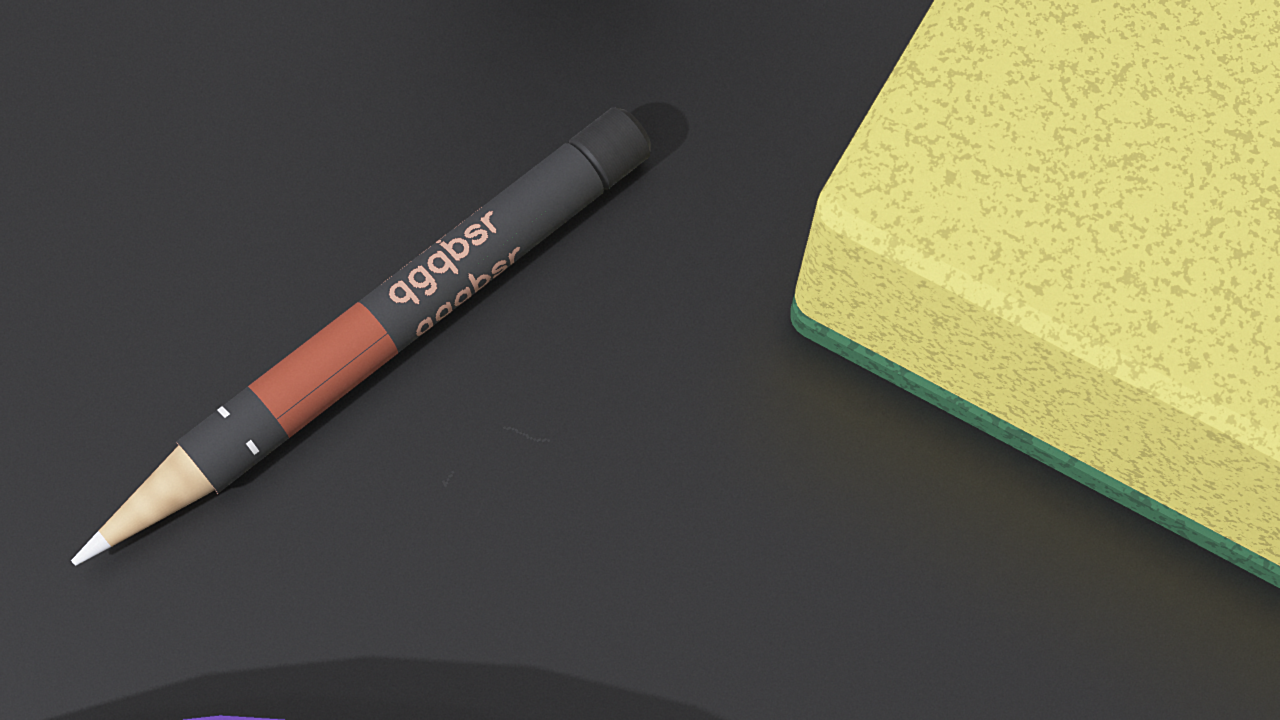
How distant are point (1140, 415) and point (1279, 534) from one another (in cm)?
2.6

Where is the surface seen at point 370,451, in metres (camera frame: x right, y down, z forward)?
(-0.036, 0.012, 0.246)

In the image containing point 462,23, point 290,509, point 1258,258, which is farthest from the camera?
point 462,23

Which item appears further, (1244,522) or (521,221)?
(521,221)

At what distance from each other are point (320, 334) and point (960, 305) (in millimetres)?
84

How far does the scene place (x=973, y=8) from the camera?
227mm

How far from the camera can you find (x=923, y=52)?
22.5cm

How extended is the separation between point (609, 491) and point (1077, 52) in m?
0.082

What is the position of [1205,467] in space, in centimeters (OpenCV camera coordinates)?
(6.8, 1.3, 22.1)

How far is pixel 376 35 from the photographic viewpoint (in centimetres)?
26.7

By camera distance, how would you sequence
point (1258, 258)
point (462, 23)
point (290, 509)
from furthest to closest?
point (462, 23) > point (290, 509) > point (1258, 258)

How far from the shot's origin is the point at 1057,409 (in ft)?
0.751

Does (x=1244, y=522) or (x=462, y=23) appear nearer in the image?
(x=1244, y=522)

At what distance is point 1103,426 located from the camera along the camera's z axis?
0.226m

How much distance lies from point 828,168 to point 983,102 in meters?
0.042

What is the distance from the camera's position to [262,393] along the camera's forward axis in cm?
23.9

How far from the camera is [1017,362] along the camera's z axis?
0.733 ft

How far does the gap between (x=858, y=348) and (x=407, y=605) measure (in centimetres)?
6.8

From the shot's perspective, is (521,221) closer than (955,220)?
No

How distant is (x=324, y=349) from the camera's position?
0.792 feet

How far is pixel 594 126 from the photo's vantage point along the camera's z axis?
0.254m

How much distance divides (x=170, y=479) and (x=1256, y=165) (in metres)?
0.140

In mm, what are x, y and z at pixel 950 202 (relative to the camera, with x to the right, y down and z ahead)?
(37, -19, 218)
